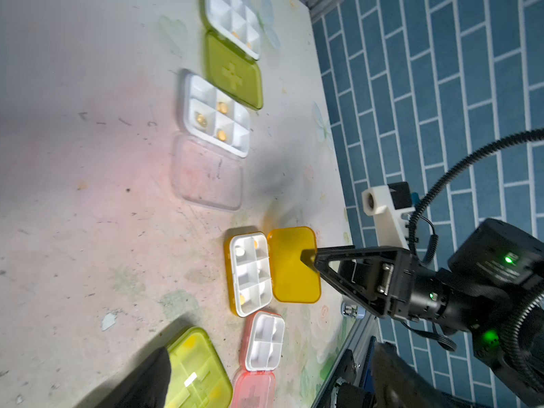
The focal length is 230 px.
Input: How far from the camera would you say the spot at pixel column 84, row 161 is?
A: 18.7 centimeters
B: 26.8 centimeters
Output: A
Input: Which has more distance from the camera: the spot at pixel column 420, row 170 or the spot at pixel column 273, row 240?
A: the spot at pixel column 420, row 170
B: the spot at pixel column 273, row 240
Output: A
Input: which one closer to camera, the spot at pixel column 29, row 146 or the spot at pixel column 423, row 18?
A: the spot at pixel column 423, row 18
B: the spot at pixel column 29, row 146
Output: B
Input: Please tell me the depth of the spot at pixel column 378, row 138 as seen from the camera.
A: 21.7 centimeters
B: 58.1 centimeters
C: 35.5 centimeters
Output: B
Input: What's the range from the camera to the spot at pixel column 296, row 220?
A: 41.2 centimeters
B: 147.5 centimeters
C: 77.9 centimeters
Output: A
